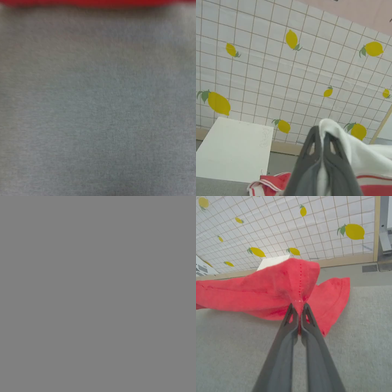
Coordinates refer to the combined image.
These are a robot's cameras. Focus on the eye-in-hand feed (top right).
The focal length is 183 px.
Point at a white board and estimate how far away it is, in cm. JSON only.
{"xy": [233, 151], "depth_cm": 60.7}
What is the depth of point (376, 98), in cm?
75.4
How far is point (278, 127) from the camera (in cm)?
78.0
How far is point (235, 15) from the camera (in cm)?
53.8
